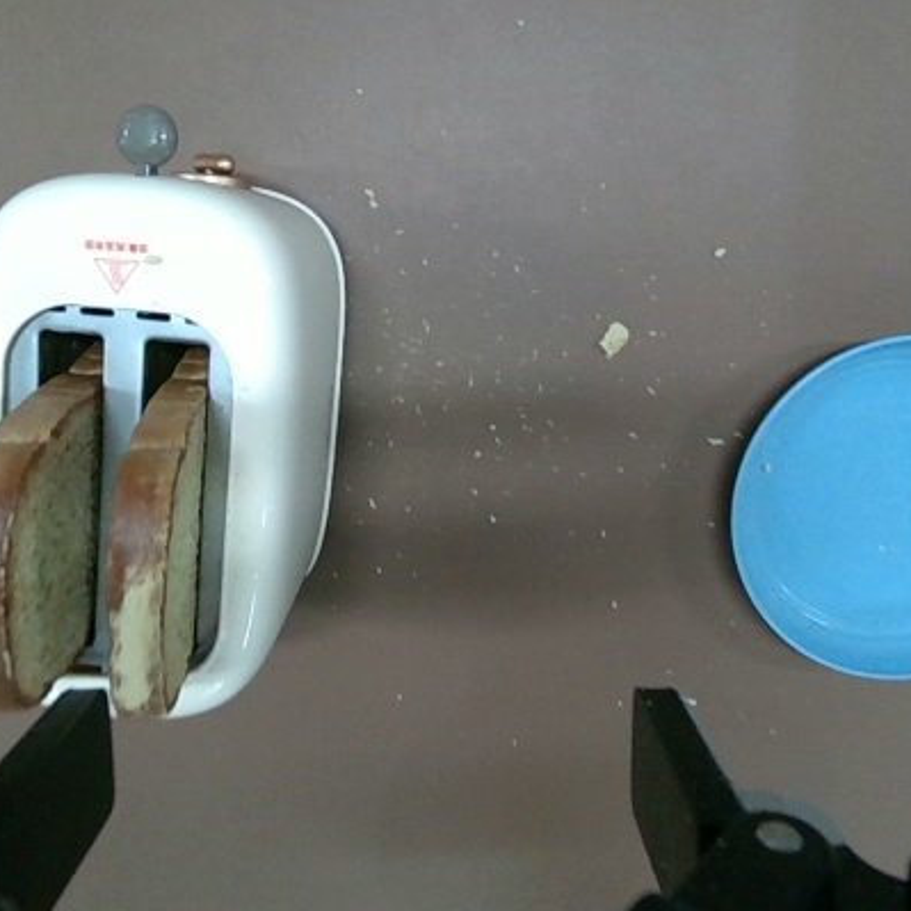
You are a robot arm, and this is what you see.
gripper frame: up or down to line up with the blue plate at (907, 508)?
down
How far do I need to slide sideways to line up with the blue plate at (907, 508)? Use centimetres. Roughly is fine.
right 28 cm
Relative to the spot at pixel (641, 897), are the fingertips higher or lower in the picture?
higher
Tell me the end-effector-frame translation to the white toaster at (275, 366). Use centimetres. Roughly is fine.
left 5 cm / up 5 cm / forward 18 cm
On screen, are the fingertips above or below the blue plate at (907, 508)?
below
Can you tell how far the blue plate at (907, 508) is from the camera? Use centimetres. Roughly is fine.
50 cm
